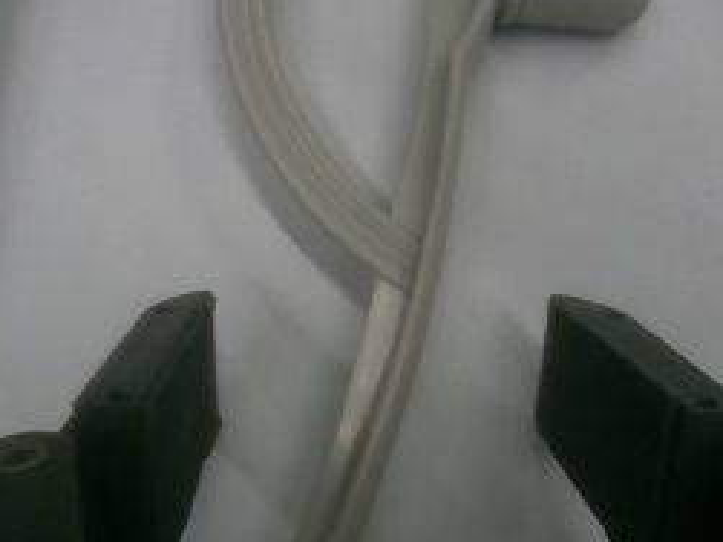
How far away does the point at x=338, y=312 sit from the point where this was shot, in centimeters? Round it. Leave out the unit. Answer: 11
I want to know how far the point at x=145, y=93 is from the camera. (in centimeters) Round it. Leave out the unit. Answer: 12
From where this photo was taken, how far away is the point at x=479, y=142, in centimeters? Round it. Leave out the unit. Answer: 12
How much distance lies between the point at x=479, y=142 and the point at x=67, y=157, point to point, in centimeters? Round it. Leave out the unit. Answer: 8
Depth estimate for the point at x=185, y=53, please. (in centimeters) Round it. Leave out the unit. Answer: 13
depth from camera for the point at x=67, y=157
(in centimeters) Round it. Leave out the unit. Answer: 12
